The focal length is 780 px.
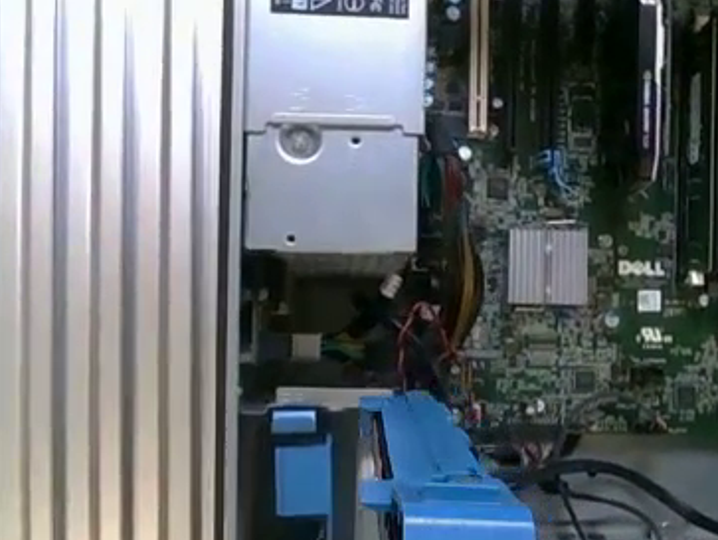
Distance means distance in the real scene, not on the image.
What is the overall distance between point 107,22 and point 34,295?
162mm

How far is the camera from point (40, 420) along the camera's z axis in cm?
43.9

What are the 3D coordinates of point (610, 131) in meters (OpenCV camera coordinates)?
(0.138, -0.075, 0.432)

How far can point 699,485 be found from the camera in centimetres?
43.3

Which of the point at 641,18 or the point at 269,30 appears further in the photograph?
the point at 641,18

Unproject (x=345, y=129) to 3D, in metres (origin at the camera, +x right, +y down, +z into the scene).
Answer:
(-0.005, -0.051, 0.288)

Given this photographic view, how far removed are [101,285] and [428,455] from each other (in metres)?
0.357

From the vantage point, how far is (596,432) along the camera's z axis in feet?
1.405

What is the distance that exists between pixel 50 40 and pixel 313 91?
0.789ft

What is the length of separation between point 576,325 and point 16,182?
0.328 metres

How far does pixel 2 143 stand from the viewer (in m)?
0.450

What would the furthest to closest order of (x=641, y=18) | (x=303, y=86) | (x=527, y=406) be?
(x=527, y=406), (x=641, y=18), (x=303, y=86)

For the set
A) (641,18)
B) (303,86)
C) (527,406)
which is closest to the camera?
(303,86)

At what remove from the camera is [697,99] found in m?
0.437

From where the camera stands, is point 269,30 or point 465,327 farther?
point 465,327

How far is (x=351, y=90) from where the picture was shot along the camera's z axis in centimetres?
28.9

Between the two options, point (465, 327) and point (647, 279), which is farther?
point (647, 279)

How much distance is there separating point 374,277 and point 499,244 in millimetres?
90

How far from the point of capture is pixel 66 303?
1.463 feet

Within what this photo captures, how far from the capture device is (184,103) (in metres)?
0.454

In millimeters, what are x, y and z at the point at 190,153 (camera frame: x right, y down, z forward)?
(-96, -66, 452)

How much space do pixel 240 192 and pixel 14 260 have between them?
0.225 meters

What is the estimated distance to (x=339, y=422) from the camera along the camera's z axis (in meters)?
0.295
